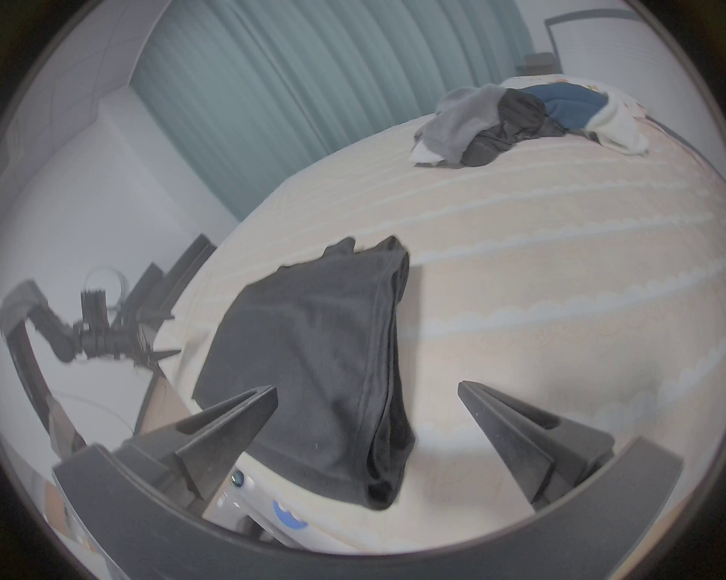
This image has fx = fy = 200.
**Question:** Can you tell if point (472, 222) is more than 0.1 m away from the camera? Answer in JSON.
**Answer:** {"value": true}

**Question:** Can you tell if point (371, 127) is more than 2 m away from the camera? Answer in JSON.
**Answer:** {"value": false}

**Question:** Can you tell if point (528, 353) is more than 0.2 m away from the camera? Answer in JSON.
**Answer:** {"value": false}

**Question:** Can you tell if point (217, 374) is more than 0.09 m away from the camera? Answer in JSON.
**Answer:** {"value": true}

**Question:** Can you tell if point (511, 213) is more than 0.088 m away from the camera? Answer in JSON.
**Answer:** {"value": true}

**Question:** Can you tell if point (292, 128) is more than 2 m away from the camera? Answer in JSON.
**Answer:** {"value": false}

